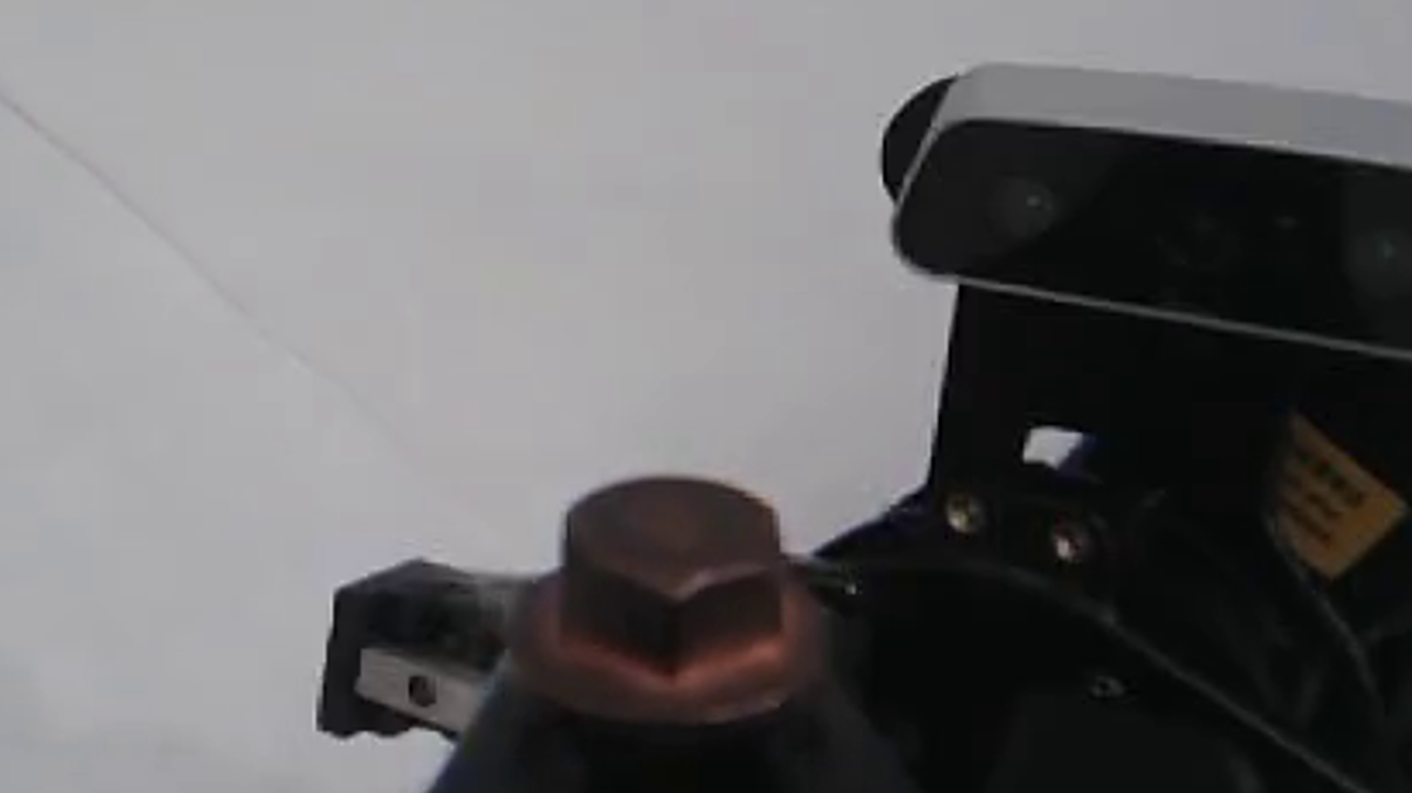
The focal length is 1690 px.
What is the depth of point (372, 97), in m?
0.661
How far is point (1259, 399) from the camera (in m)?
0.208
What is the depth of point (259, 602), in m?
0.574
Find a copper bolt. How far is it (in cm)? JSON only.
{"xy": [668, 616], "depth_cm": 10.2}
